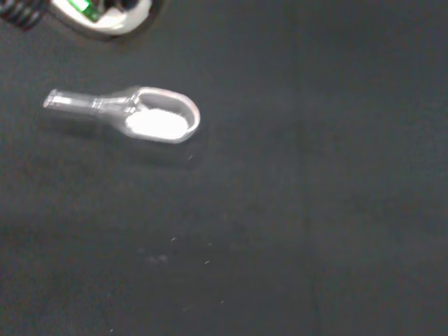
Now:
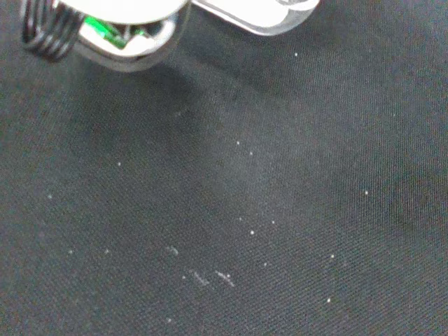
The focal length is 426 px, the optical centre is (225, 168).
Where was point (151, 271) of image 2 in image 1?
[131, 260]
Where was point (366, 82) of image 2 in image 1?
[224, 166]
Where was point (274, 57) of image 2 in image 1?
[179, 161]
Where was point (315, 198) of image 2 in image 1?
[200, 222]
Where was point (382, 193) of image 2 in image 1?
[231, 216]
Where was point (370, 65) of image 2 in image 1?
[227, 157]
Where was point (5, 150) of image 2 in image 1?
[67, 219]
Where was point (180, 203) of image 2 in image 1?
[141, 232]
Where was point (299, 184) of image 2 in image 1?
[192, 217]
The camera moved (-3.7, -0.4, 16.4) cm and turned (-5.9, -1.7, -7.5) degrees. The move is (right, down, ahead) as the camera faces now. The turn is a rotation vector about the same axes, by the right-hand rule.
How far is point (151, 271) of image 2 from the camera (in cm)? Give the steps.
Same point in image 1: (131, 260)
Lens distortion: small
Corrected for the turn = (131, 260) rotated by (5.9, 1.7, 7.5) degrees = (137, 203)
Shift in y = 203 - 271 = -68 px
Pixels from centre = 203 - 168 = 35 px
Depth = (focal length * move down - pixels from centre * move ahead) / shift = (426 * (-0.4) - 35 * 16.4) / (-68) = (-170.4 - 574) / (-68) = -744.4 / (-68) = 10.9 cm
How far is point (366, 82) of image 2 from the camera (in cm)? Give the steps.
Same point in image 1: (224, 166)
Lens distortion: small
Corrected for the turn = (224, 166) rotated by (5.9, 1.7, 7.5) degrees = (240, 123)
Shift in x = 240 - 366 = -126 px
Pixels from centre = 240 - 225 = 15 px
Depth = (focal length * move right - pixels from centre * move ahead) / shift = (426 * (-3.7) - 15 * 16.4) / (-126) = (-1576.2 - 246) / (-126) = -1822.2 / (-126) = 14.5 cm
